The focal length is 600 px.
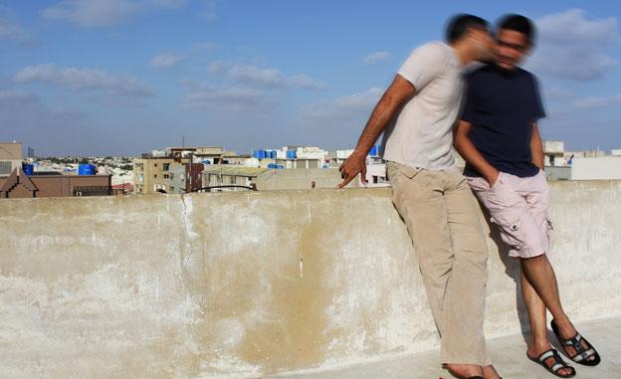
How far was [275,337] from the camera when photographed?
3.20m

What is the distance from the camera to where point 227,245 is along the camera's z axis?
309 centimetres

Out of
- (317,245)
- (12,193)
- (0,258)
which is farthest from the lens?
(12,193)

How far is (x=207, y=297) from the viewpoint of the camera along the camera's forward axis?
307cm

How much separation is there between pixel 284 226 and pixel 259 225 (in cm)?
14

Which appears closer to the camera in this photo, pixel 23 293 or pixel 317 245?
pixel 23 293

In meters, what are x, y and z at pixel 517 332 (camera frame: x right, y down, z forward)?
(1.35, 0.94, 3.91)

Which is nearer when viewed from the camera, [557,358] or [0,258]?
[0,258]

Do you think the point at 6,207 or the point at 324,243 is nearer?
the point at 6,207

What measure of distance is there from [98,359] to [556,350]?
2483 millimetres

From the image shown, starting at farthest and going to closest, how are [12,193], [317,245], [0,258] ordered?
[12,193] > [317,245] > [0,258]

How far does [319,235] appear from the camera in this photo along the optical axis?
3.27 meters

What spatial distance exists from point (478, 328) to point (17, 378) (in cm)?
224

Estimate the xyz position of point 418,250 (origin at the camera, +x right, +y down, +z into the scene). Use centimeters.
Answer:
(57, 32, 319)

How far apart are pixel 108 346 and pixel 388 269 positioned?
1.56 m

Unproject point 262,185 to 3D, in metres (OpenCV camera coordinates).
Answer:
(-5.42, -0.45, 67.31)

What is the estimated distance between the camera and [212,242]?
3062 mm

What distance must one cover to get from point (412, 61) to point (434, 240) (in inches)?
36.5

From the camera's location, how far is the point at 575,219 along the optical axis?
4.10m

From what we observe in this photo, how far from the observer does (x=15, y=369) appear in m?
2.74

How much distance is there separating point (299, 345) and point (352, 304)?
380mm

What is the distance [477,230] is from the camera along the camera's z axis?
3.22 metres

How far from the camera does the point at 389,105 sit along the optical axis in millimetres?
2982
